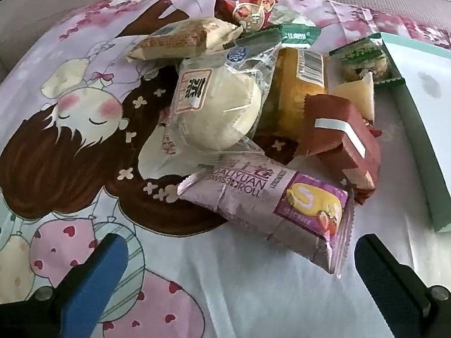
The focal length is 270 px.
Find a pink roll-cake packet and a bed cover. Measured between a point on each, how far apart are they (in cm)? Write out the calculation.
Pink roll-cake packet: at (293, 209), depth ≈ 14.2 cm
Bed cover: at (220, 327), depth ≈ 13.8 cm
Difference in the image plane ≈ 8.4 cm
Depth difference = 14.2 - 13.8 = 0.4 cm
Total distance = √(difference in the image plane² + depth difference²) = √(8.4² + 0.4²) = 8.4 cm
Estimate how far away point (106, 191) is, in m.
0.185
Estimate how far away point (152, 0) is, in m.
0.352
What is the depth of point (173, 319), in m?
0.139
